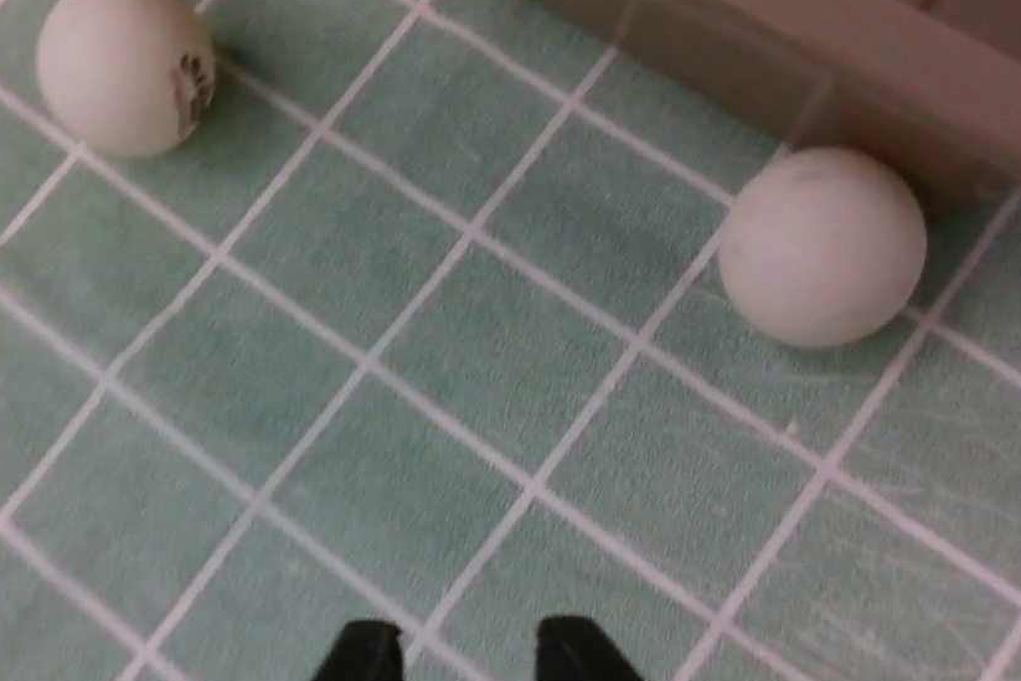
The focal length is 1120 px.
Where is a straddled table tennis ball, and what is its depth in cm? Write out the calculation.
Pixel: (826, 232)
Opposite edges: (775, 339), (870, 157)
Apparent size = sqrt((870 - 775)^2 + (339 - 157)^2) = 205 px
Physical size: about 3.9 cm
Distance = focal length * physical size / apparent size = 1120 * 3.9 / 205 = 21.3 cm
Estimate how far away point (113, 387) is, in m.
0.27
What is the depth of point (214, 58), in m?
0.27
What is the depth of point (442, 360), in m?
0.26
